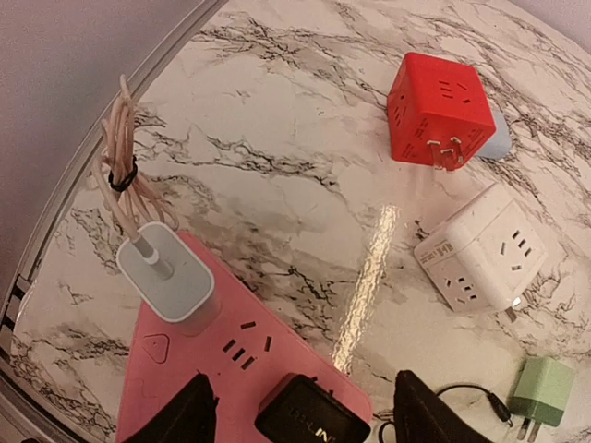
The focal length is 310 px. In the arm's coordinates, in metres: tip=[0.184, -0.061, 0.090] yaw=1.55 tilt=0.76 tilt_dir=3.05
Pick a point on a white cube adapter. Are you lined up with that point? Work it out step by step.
White cube adapter: pixel (181, 294)
Where the gripper would land if it went straight down: (303, 388)
Error right in the picture ≈ -0.046 m
Error up in the picture ≈ 0.032 m
Picture right, in the arm's axes = (cos(yaw), sin(yaw)) = (cos(1.55), sin(1.55)) = (0.021, 1.000)
Picture up, in the arm's axes = (-sin(yaw), cos(yaw)) = (-1.000, 0.021)
Move = error right × picture right + error up × picture up = -0.046 × (0.021, 1.000) + 0.032 × (-1.000, 0.021) = (-0.033, -0.045) m
Goal = tip + move = (0.184, -0.061) + (-0.033, -0.045) = (0.151, -0.106) m
Distance to move = √((-0.033)² + (-0.045)²) = 0.056 m
Lined up (within 0.02 m)? 0.056 ≥ 0.02, so no
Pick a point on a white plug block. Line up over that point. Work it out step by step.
White plug block: pixel (483, 256)
Where the gripper would land if it went straight down: (303, 388)
Error right in the picture ≈ 0.095 m
Error up in the picture ≈ 0.051 m
Picture right, in the arm's axes = (cos(yaw), sin(yaw)) = (cos(1.55), sin(1.55)) = (0.021, 1.000)
Picture up, in the arm's axes = (-sin(yaw), cos(yaw)) = (-1.000, 0.021)
Move = error right × picture right + error up × picture up = 0.095 × (0.021, 1.000) + 0.051 × (-1.000, 0.021) = (-0.049, 0.096) m
Goal = tip + move = (0.184, -0.061) + (-0.049, 0.096) = (0.135, 0.035) m
Distance to move = √((-0.049)² + 0.096²) = 0.108 m
Lined up before the move (within 0.02 m)? 0.108 ≥ 0.02, so no
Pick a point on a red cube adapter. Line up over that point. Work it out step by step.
Red cube adapter: pixel (440, 115)
Where the gripper would land if it went straight down: (303, 388)
Error right in the picture ≈ 0.086 m
Error up in the picture ≈ 0.138 m
Picture right, in the arm's axes = (cos(yaw), sin(yaw)) = (cos(1.55), sin(1.55)) = (0.021, 1.000)
Picture up, in the arm's axes = (-sin(yaw), cos(yaw)) = (-1.000, 0.021)
Move = error right × picture right + error up × picture up = 0.086 × (0.021, 1.000) + 0.138 × (-1.000, 0.021) = (-0.136, 0.089) m
Goal = tip + move = (0.184, -0.061) + (-0.136, 0.089) = (0.048, 0.028) m
Distance to move = √((-0.136)² + 0.089²) = 0.163 m
Lined up before the move (within 0.02 m)? 0.163 ≥ 0.02, so no
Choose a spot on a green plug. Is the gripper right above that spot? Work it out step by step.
Green plug: pixel (542, 391)
Where the gripper would land if it went straight down: (303, 388)
Error right in the picture ≈ 0.164 m
Error up in the picture ≈ -0.039 m
Picture right, in the arm's axes = (cos(yaw), sin(yaw)) = (cos(1.55), sin(1.55)) = (0.021, 1.000)
Picture up, in the arm's axes = (-sin(yaw), cos(yaw)) = (-1.000, 0.021)
Move = error right × picture right + error up × picture up = 0.164 × (0.021, 1.000) + (-0.039) × (-1.000, 0.021) = (0.042, 0.163) m
Goal = tip + move = (0.184, -0.061) + (0.042, 0.163) = (0.226, 0.102) m
Distance to move = √(0.042² + 0.163²) = 0.168 m
Lined up (within 0.02 m)? 0.168 ≥ 0.02, so no
